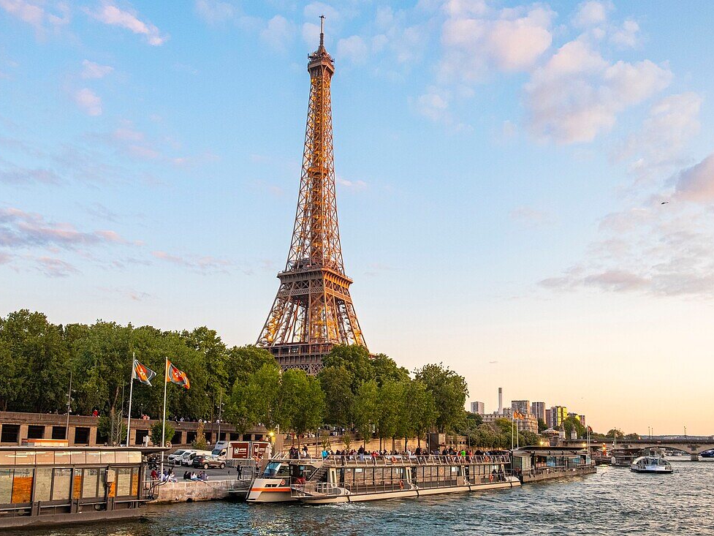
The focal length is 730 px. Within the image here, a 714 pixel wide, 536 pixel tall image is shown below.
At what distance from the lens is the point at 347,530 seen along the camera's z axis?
1630 inches

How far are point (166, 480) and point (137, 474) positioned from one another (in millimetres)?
6567

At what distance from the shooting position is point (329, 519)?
45.3m

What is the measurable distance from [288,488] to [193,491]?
6807 millimetres

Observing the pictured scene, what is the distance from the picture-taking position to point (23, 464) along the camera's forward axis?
37.9 m

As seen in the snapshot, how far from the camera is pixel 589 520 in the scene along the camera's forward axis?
5130 cm

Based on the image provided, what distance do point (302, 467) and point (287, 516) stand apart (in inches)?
334

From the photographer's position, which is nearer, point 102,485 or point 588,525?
point 102,485

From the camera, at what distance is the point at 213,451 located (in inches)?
2723

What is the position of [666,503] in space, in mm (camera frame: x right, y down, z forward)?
(28203, 21438, 65986)

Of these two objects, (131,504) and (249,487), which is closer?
(131,504)

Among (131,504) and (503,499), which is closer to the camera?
(131,504)

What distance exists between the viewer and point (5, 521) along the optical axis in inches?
1434

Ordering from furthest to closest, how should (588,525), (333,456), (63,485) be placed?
(333,456) > (588,525) > (63,485)

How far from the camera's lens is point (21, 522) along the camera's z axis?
37.0 m

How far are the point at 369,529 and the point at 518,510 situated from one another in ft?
57.7

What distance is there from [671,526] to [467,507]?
47.5 ft

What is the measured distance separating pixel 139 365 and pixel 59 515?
51.1 feet

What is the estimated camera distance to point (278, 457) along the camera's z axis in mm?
54355

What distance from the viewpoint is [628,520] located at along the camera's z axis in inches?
2055

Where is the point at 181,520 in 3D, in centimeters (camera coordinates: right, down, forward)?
(-1013, 1458, 4196)

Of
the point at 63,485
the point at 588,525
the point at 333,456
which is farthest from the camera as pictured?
the point at 333,456

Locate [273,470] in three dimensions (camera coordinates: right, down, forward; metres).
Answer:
(-6.13, 14.90, 53.39)
